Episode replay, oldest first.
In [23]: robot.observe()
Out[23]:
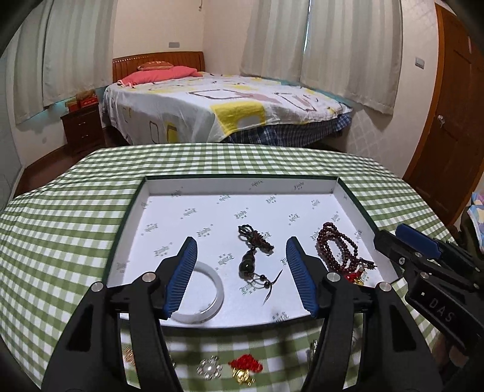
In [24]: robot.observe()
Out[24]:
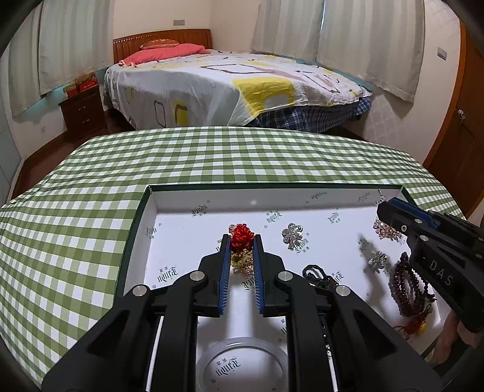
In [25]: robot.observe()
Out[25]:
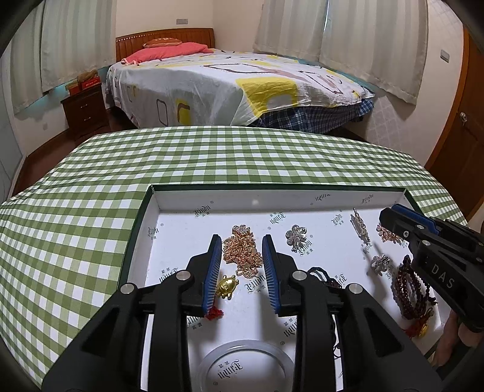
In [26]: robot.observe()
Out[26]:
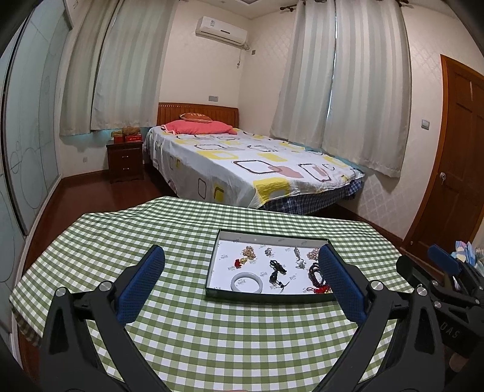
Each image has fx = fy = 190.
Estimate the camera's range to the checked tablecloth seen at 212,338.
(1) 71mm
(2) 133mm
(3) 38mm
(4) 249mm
4
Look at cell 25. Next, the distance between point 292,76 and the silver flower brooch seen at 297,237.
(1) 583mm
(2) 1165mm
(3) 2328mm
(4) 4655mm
1
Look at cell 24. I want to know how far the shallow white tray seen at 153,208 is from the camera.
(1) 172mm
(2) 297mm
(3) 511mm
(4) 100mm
1
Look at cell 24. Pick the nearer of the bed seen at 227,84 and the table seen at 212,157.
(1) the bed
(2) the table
2
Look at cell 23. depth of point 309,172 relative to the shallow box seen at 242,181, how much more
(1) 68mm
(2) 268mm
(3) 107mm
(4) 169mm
3
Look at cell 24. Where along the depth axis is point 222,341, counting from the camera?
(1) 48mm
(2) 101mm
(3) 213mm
2
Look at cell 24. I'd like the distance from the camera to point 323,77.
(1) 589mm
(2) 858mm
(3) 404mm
2
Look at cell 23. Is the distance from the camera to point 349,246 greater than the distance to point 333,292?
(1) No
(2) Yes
2
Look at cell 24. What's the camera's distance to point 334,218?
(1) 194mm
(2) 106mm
1
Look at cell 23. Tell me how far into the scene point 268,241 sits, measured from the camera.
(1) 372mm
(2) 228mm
2
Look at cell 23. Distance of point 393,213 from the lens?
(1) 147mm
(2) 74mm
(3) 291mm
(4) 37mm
3
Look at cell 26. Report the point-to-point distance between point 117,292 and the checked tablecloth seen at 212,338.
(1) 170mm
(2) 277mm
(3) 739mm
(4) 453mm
2
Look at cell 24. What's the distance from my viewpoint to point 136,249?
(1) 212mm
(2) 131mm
2
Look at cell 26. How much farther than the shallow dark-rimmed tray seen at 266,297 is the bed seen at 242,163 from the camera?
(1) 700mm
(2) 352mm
1
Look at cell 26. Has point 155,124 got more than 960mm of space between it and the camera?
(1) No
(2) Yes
2
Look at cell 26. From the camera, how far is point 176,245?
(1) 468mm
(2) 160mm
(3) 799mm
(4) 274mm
1
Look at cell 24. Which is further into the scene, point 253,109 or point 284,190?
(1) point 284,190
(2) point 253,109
2
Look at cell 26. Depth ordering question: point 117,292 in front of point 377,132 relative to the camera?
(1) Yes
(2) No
1
